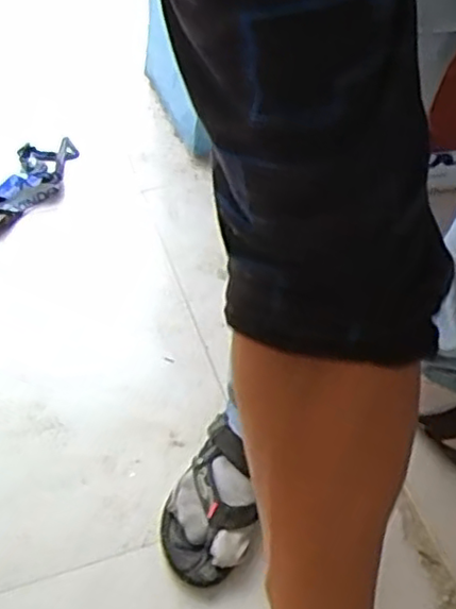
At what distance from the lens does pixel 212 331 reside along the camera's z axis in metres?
1.073

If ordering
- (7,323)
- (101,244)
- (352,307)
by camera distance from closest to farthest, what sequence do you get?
1. (352,307)
2. (7,323)
3. (101,244)

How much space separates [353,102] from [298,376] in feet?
0.475

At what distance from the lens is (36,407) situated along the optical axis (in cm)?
99.2

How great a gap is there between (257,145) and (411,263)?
96 mm

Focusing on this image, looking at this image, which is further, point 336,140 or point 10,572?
point 10,572

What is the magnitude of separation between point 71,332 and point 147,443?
30.3cm

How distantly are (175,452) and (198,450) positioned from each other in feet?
0.110

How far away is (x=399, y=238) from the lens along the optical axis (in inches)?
11.71

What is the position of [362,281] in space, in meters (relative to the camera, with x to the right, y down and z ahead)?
(0.057, -0.010, 0.303)

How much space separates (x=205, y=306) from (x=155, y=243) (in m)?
0.332

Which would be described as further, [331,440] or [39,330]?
[39,330]

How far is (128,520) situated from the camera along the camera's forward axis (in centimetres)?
90.0

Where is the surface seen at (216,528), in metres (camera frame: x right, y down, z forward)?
(-0.015, 0.273, 0.870)

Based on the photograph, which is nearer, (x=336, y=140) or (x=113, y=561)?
(x=336, y=140)

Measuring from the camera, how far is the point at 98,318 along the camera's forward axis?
1232 mm

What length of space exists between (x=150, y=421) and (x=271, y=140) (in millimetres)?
783

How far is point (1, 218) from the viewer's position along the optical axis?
1.181 metres

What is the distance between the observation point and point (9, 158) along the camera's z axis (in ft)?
6.780

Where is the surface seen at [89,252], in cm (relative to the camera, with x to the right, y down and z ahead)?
(-25.4, -9.6, 127.2)

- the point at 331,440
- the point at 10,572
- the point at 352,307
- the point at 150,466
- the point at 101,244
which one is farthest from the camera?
the point at 101,244

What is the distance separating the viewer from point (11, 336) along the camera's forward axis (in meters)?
1.105

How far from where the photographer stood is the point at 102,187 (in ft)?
4.343
